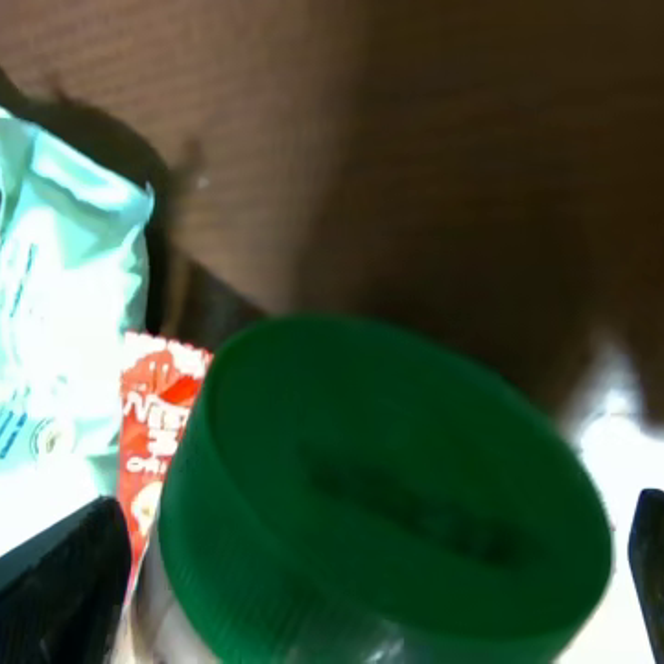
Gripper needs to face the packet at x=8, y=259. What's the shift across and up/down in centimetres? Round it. Left 8 cm / up 3 cm.
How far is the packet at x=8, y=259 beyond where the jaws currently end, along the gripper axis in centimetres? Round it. About 5 cm.
